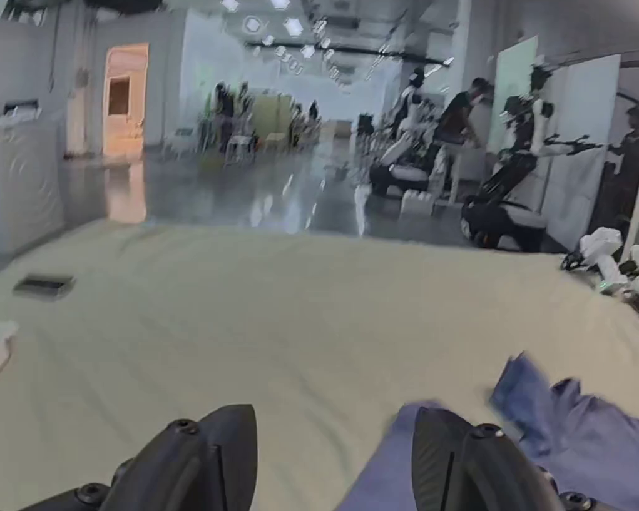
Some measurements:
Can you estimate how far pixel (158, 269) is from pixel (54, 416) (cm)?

Just about 44 centimeters.

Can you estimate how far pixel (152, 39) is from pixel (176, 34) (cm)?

Just about 53 centimeters.

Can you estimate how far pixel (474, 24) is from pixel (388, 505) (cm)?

Just about 657 centimeters.

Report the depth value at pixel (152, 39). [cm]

Approximately 552 centimeters.

